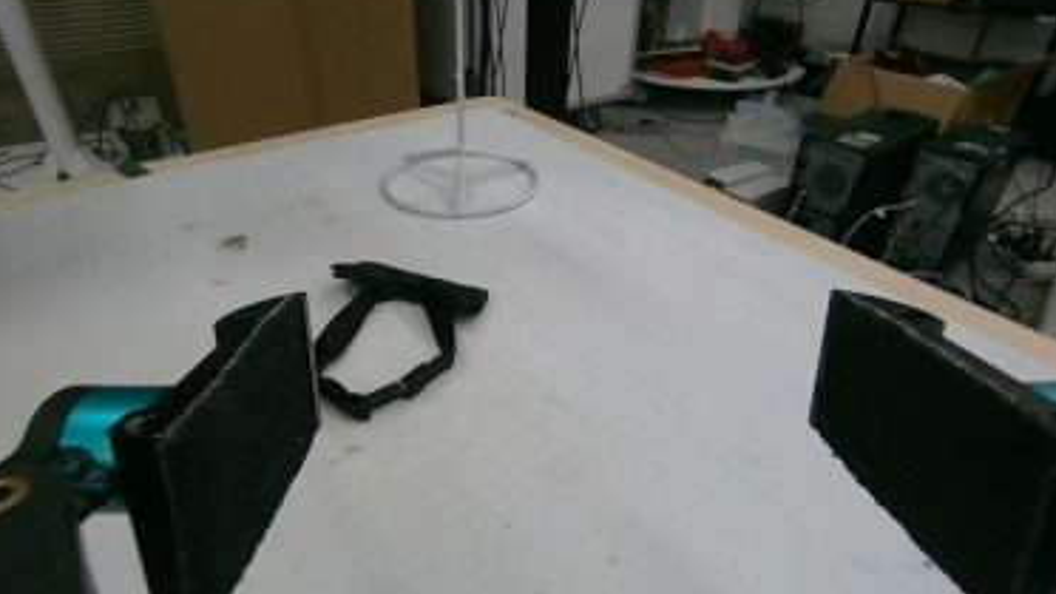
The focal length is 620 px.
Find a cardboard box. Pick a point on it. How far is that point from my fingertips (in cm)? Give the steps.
Where the fingertips would meet: pixel (549, 335), depth ~ 11.2 cm
Cardboard box: pixel (288, 32), depth ~ 186.4 cm
Ahead = object depth - fingertip depth = 186.4 - 11.2 = 175.2 cm
Right of the fingertips ~ -65.3 cm
Down from the fingertips ~ -81.6 cm
Distance = sqrt(ahead**2 + right**2 + down**2) = sqrt(175.2**2 + (-65.3)**2 + (-81.6)**2) = 204.0 cm
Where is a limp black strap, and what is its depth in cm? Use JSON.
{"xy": [447, 299], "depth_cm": 37.0}
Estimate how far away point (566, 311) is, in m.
0.384
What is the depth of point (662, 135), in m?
2.543
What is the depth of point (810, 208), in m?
1.533
